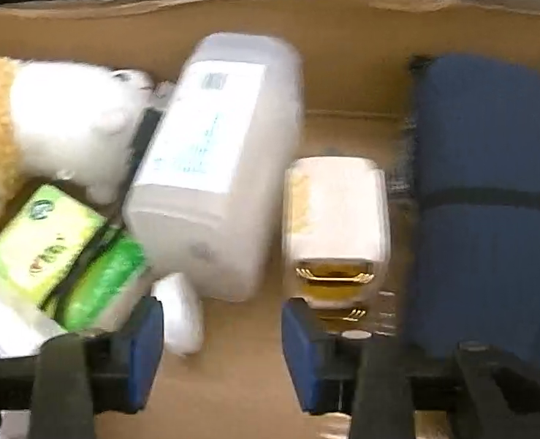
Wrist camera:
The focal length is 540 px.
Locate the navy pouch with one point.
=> column 494, row 202
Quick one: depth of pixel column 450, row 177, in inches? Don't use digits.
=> seven inches
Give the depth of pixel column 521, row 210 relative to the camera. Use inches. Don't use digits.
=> seven inches
